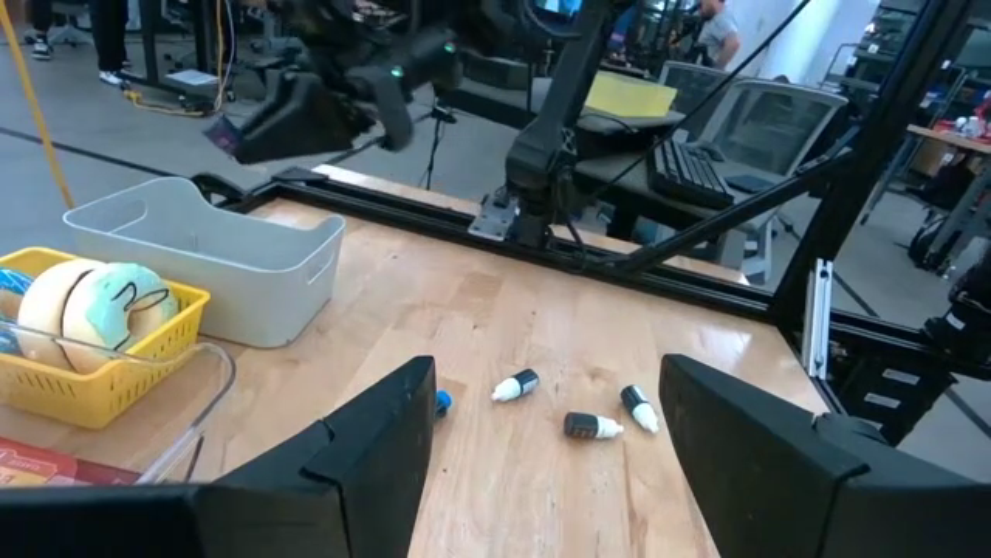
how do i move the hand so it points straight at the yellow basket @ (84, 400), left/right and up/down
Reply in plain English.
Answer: Lining the jaws up with the yellow basket @ (84, 400) requires a translation of 27 centimeters to the left and 12 centimeters down.
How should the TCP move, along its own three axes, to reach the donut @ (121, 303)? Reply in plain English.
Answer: In the gripper's frame, the offset from the fingertips to the donut @ (121, 303) is 26 centimeters to the left, 7 centimeters down and 21 centimeters forward.
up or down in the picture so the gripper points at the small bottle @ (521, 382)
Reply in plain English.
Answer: Aiming the end effector at the small bottle @ (521, 382) requires, in the camera image, a move down.
